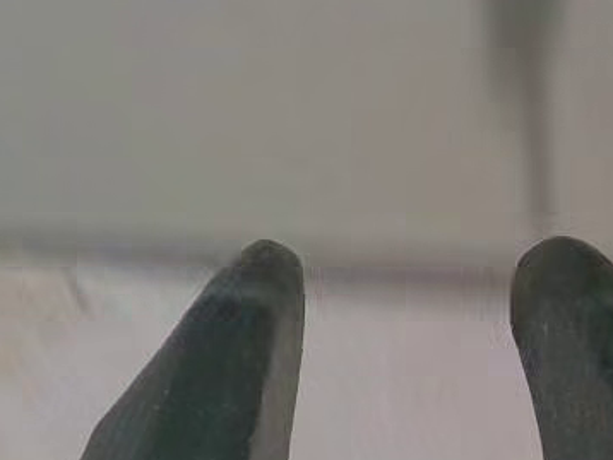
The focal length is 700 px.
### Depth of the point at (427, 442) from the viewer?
151 millimetres

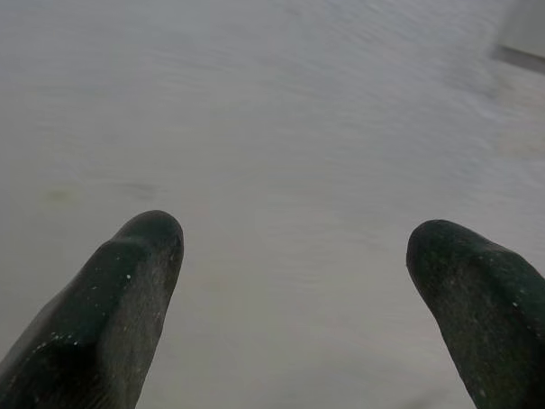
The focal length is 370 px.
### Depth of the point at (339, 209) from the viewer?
233 millimetres

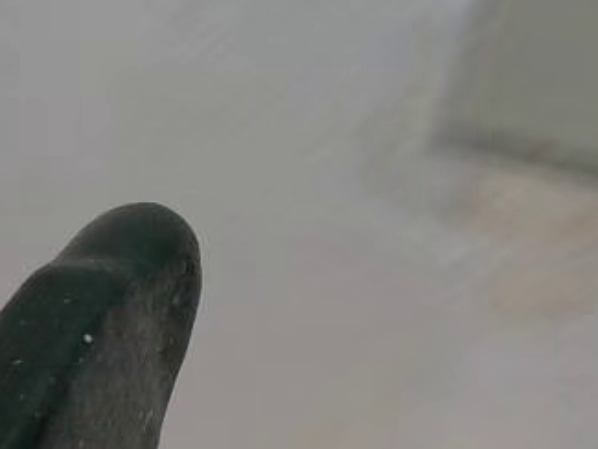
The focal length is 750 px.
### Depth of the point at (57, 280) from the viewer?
76 millimetres

